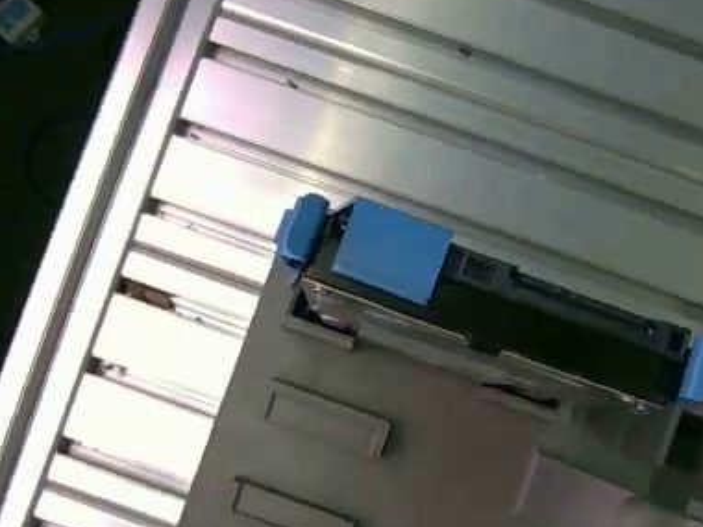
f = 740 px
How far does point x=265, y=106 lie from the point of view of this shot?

35.8 centimetres

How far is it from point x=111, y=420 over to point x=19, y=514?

6.1 centimetres

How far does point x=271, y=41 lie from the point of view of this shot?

36.2 centimetres

